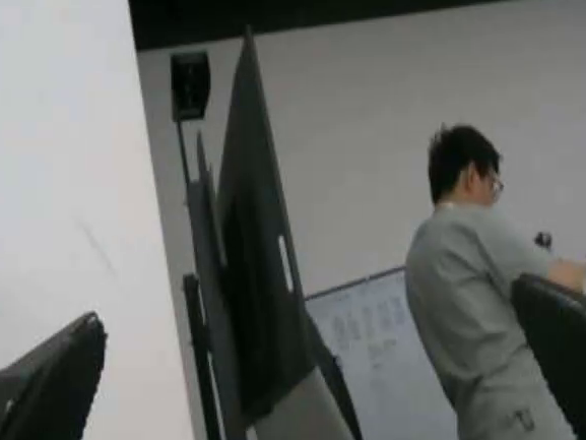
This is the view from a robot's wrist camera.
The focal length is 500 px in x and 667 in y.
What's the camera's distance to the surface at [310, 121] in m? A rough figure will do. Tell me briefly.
Around 3.7 m.
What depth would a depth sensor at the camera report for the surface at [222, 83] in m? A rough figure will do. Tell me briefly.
Somewhere near 3.6 m.
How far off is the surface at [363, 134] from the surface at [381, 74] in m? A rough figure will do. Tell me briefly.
~0.4 m
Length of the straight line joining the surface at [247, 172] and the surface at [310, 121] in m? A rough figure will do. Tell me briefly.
Straight line: 2.7 m.
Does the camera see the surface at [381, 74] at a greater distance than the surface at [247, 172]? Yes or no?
yes
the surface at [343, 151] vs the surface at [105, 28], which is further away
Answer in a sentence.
That would be the surface at [343, 151].
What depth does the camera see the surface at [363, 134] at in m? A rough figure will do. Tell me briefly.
3.8 m, roughly.
